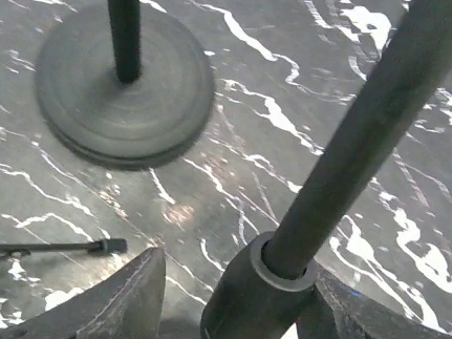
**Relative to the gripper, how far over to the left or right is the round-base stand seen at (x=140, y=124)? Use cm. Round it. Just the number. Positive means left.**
+6

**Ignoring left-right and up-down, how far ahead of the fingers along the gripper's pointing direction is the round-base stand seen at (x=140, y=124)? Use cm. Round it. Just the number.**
12

